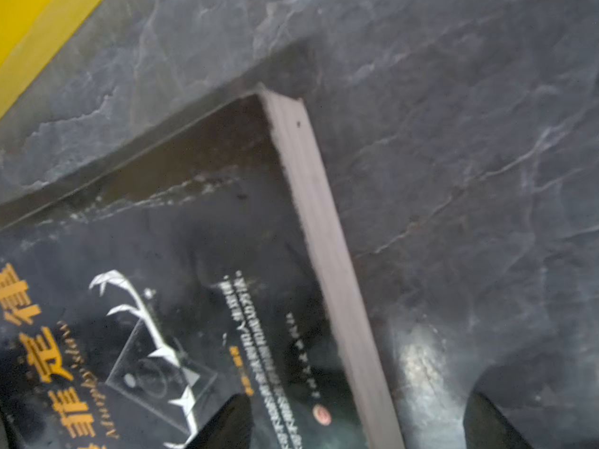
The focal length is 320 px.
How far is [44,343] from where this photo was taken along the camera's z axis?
170 millimetres

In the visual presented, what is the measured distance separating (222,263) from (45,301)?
4.13 inches

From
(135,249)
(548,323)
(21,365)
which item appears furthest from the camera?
(21,365)

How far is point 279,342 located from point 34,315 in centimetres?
13.2

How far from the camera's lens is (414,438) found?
0.101 metres

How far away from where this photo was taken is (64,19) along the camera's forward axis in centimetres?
13.8

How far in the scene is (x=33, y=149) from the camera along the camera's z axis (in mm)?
176

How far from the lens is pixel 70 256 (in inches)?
5.59

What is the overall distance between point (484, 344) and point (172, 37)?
13.7 cm

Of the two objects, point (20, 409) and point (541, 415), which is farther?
point (20, 409)

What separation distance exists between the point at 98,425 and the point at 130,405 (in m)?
0.032

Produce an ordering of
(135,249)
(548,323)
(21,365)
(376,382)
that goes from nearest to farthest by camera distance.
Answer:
(548,323) → (376,382) → (135,249) → (21,365)

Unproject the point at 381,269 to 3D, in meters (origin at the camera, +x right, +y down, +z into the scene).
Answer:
(0.026, 0.013, 0.095)

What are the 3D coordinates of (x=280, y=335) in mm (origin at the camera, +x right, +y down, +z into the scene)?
(-5, 31, 97)

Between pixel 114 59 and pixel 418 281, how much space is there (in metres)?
0.135

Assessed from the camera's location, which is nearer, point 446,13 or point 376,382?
point 446,13

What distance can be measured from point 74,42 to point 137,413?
14.3 centimetres

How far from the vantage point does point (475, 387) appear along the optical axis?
0.086 metres

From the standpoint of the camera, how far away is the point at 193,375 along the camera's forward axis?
121mm

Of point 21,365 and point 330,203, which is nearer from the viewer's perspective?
point 330,203

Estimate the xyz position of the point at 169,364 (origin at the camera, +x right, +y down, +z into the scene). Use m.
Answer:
(-0.046, 0.049, 0.127)

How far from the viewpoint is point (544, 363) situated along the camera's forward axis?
0.075m

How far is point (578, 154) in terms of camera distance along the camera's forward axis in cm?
6.4
